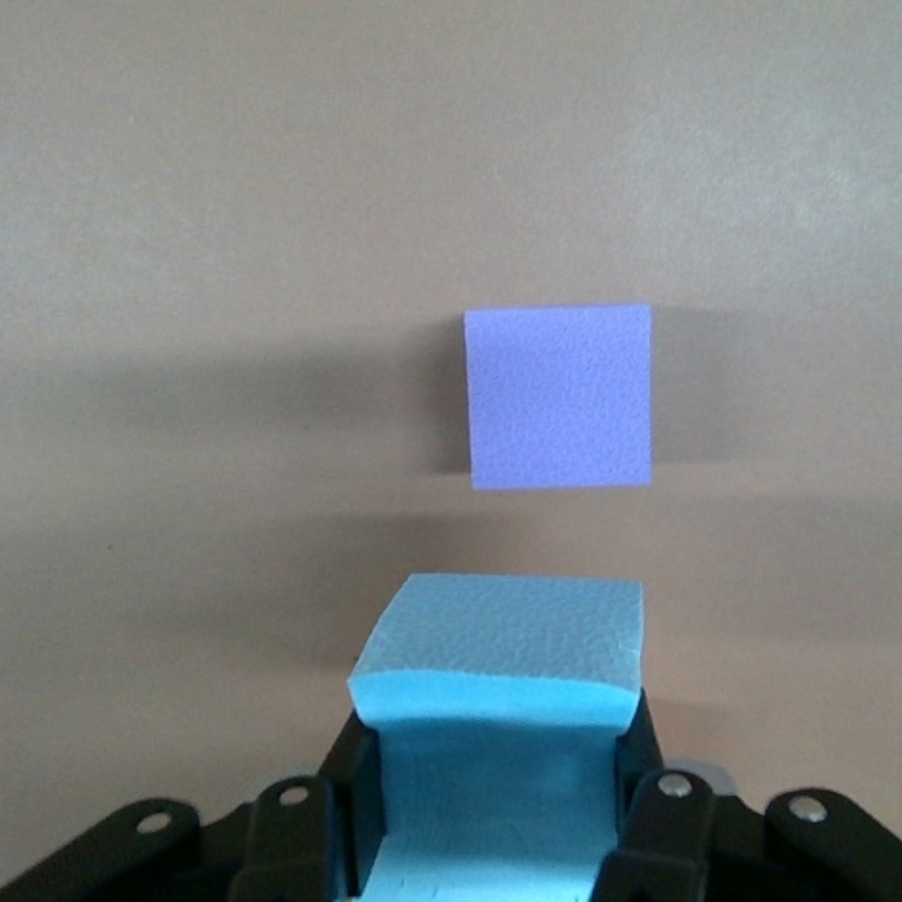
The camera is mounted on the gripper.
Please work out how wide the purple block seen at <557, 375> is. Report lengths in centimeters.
5.7 cm
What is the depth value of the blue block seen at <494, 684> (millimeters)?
148 mm
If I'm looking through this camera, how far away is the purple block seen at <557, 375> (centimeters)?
23.2 cm
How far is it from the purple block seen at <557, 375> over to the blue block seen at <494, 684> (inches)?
4.4 in
